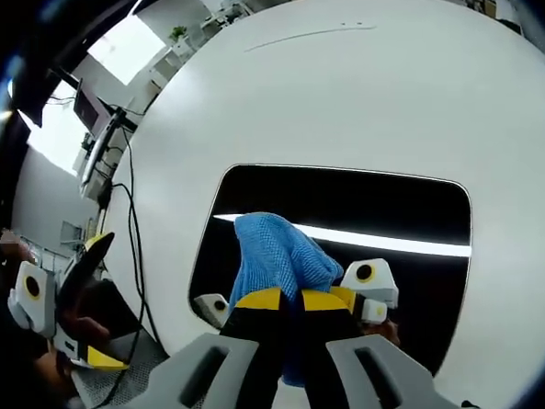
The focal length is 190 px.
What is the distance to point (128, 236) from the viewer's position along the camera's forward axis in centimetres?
28.7

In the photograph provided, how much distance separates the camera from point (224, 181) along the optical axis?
202 millimetres

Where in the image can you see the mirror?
(417,212)

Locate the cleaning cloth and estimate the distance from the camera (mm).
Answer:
(275, 255), 113 mm

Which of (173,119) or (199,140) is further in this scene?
(173,119)

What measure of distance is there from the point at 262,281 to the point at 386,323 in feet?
0.290

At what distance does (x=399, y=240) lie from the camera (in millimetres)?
109

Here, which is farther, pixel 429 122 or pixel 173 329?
pixel 173 329

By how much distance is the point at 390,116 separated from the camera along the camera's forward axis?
0.147 meters

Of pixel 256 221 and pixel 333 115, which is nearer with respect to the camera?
pixel 256 221

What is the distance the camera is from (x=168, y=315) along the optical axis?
184mm

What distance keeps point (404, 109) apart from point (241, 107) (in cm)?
21.1

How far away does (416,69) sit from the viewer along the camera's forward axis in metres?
0.148

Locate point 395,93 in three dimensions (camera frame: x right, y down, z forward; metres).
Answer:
(0.131, -0.120, 0.152)

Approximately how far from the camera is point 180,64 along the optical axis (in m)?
2.850

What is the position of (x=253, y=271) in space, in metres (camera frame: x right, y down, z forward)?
(-0.013, 0.043, 0.118)

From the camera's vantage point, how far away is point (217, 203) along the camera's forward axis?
19.6 cm

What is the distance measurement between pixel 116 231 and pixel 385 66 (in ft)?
1.885

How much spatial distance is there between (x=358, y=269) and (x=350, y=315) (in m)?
0.049
